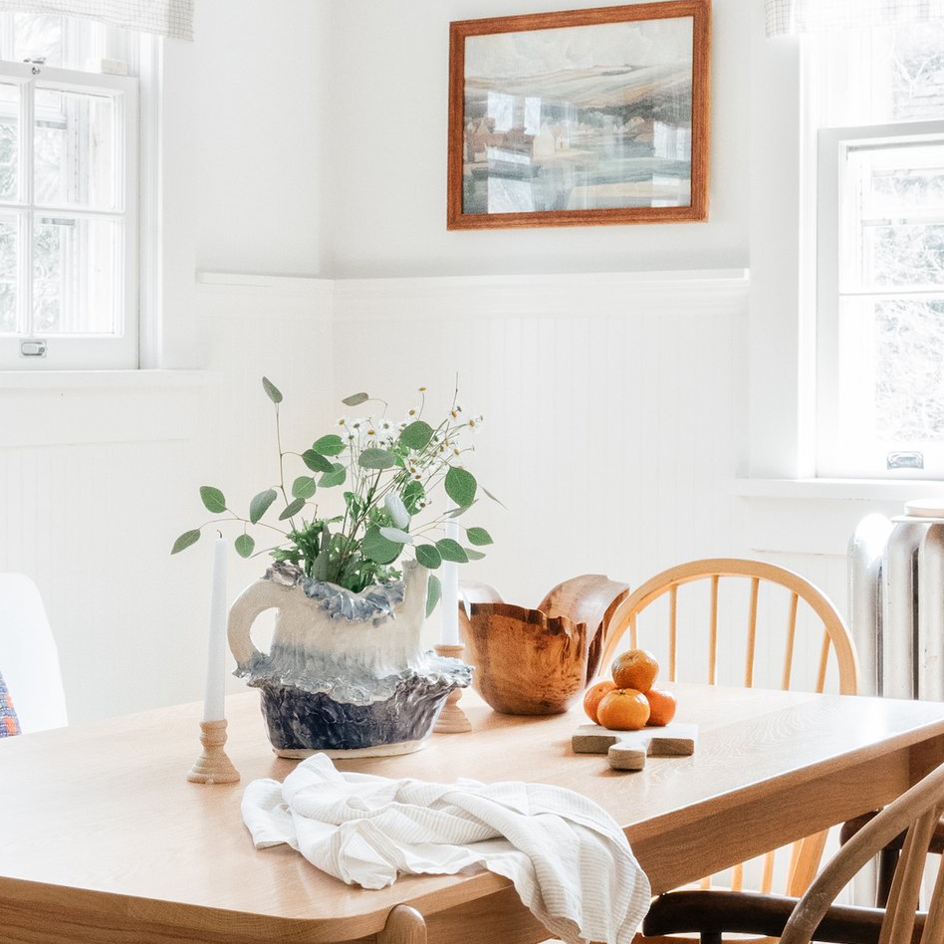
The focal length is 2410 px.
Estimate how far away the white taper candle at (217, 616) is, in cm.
267.6
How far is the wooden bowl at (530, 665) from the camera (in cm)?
293.4
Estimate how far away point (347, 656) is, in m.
2.598
